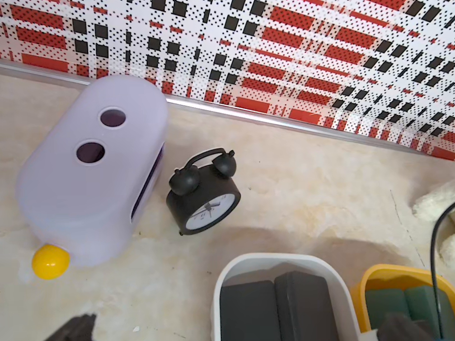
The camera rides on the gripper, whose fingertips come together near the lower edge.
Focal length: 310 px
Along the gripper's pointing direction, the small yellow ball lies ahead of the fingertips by 147 mm.
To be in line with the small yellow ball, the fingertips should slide 168 mm left.
